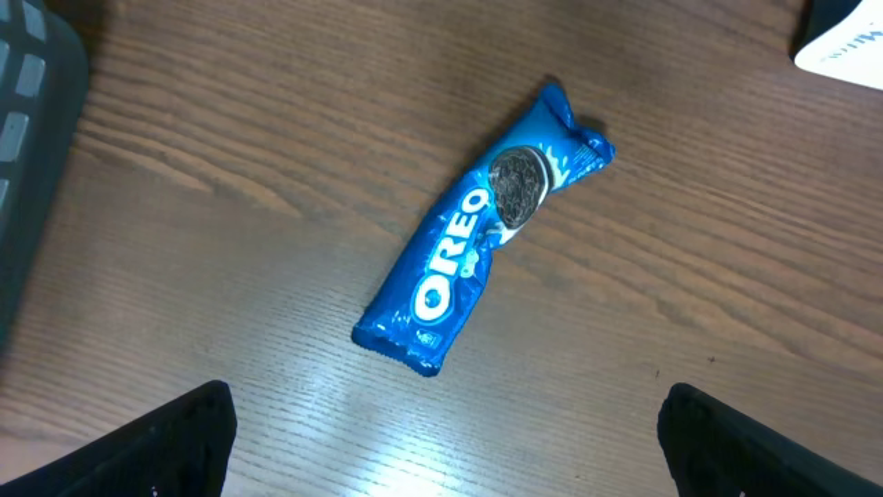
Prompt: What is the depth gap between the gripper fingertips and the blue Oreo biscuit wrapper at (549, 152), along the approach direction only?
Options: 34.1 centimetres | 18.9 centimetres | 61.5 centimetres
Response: 18.9 centimetres

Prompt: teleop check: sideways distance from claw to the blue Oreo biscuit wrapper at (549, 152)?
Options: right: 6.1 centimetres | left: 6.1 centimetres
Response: right: 6.1 centimetres

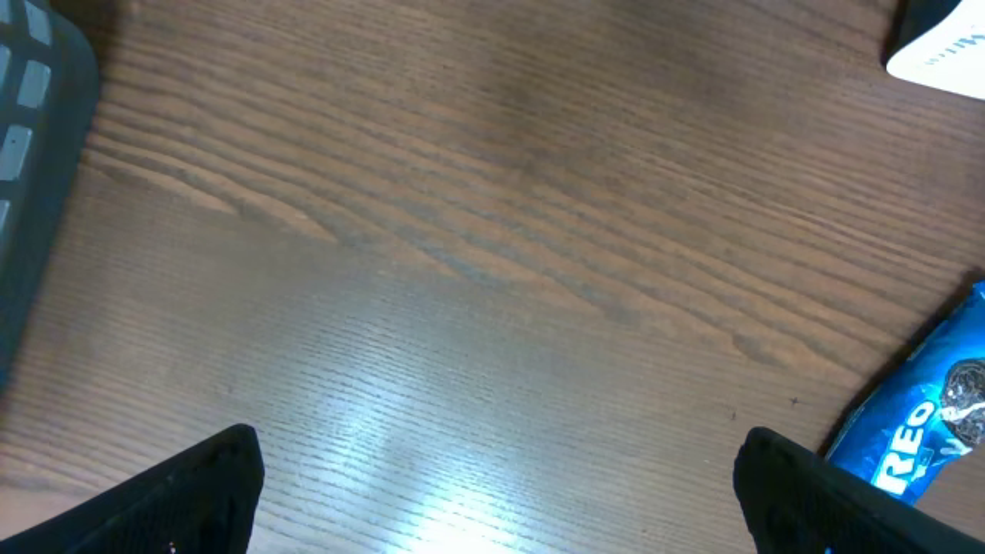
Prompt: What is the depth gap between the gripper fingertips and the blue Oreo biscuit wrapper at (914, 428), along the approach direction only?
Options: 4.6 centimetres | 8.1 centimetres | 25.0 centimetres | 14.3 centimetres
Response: 14.3 centimetres

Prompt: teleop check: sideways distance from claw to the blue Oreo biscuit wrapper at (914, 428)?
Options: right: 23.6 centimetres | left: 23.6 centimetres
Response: right: 23.6 centimetres

